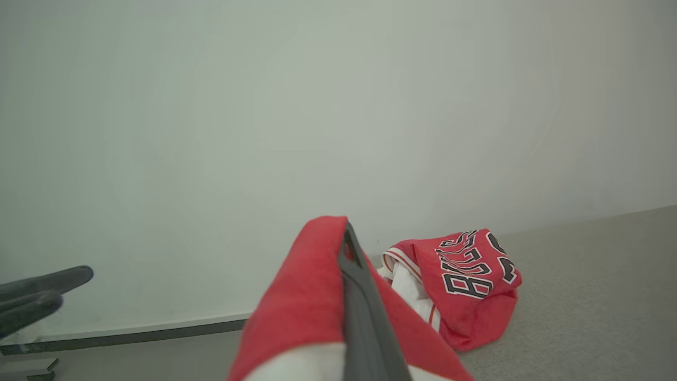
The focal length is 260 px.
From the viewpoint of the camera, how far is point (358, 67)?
0.65 metres

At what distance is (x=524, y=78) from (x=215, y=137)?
85.3 cm

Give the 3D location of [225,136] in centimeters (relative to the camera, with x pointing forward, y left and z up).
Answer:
(67.2, 29.7, 19.7)

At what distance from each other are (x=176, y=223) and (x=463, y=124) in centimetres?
85.7

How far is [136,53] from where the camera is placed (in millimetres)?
594

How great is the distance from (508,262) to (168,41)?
2.687 feet

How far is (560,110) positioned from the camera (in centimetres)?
72.2

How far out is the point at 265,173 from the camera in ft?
2.33

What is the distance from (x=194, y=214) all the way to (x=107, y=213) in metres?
0.24

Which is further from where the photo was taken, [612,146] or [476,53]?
[612,146]

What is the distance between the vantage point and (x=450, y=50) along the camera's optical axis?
65.4cm

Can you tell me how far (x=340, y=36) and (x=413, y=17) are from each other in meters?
0.19

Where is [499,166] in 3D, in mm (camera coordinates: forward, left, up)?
(759, -479, 134)

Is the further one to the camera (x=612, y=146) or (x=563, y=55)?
(x=612, y=146)

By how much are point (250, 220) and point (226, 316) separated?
344mm

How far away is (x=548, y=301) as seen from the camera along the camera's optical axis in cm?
32.6

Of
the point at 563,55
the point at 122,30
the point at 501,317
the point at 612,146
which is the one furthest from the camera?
the point at 612,146

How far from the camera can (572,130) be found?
2.439 ft

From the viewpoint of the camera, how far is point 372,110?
2.247 feet

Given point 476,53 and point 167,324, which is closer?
point 476,53

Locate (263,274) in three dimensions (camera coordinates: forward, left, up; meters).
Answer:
(0.800, 0.234, -0.196)

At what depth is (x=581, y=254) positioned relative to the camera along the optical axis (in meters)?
0.41

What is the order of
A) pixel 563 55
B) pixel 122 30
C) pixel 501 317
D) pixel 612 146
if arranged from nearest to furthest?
pixel 501 317 < pixel 122 30 < pixel 563 55 < pixel 612 146
